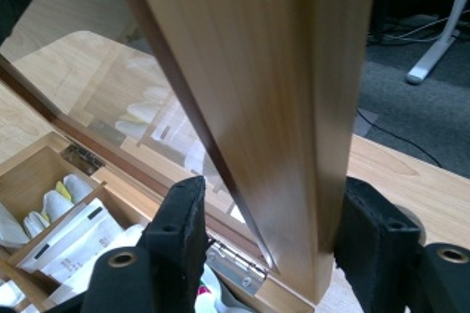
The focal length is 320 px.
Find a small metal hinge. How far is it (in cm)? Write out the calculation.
Location: (241, 270)
Edges: (225, 276), (239, 254)
Apparent size = √((239 − 225)² + (276 − 254)²) = 26 px
Physical size ≈ 1.4 cm
Distance from the camera = focal length × physical size / apparent size = 320 × 1.4 / 26 = 17.2 cm
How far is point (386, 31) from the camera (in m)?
1.696
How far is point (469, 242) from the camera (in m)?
0.244
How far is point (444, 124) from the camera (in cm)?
125.7
